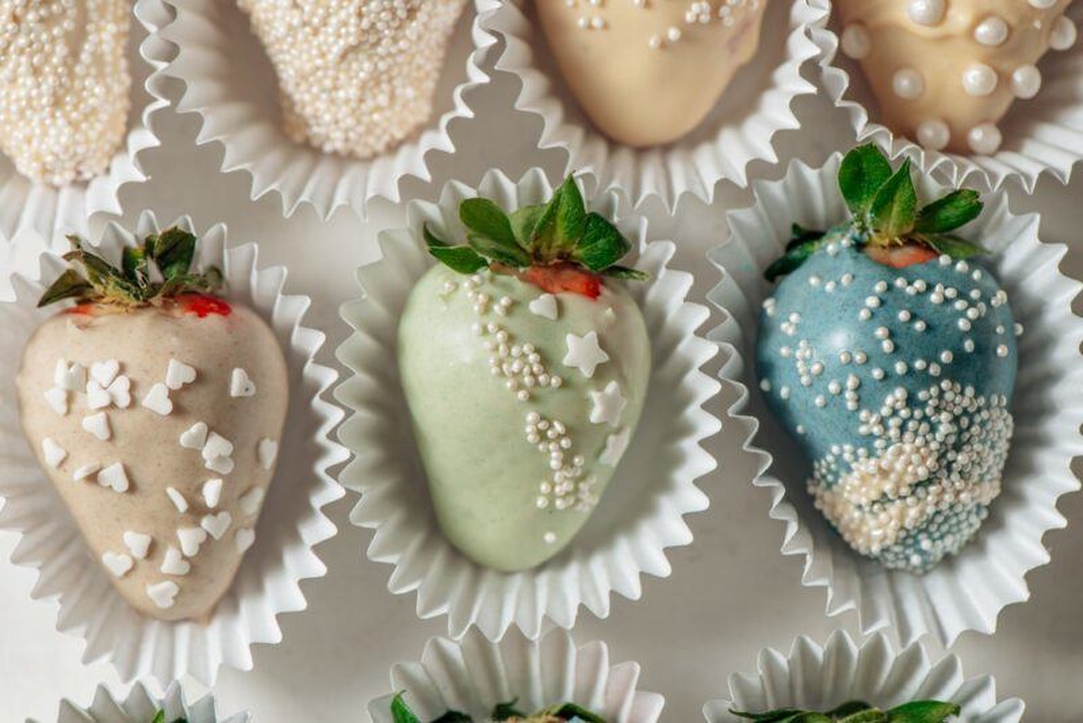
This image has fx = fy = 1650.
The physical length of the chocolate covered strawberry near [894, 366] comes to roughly 6.2 centimeters.
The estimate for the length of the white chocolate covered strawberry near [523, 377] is 5.7 centimeters.
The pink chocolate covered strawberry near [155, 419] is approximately 3.8 centimeters in width.
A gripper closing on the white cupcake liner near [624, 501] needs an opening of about 5.9 centimeters.
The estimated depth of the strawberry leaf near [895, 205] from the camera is 23.7 centimeters.
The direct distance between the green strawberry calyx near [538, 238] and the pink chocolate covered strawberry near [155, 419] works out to 6.1 centimeters.
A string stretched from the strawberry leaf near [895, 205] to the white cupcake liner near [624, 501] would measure 6.1 centimeters.
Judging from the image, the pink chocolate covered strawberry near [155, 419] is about 5.4 centimeters long.
